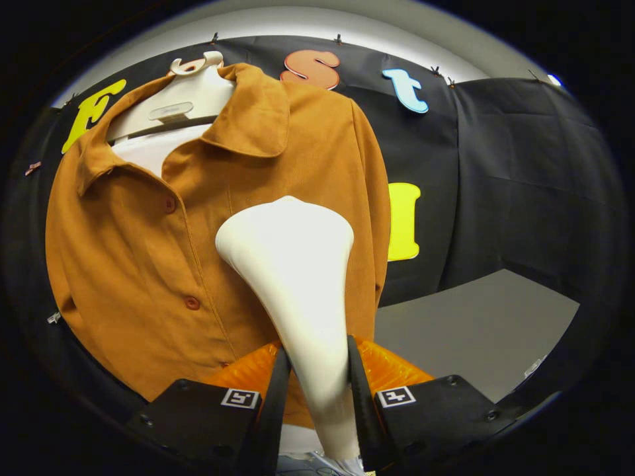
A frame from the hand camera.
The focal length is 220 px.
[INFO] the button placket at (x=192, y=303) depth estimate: 15.9 cm
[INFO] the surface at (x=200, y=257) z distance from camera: 15.8 cm
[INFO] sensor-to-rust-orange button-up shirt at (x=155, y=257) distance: 14.7 cm
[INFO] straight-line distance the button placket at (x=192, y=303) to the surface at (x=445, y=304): 40.6 cm
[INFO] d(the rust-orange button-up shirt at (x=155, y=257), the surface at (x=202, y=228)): 5.4 cm
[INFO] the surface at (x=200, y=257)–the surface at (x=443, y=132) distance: 103.2 cm
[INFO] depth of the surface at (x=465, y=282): 85.5 cm
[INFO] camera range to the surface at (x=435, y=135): 72.1 cm
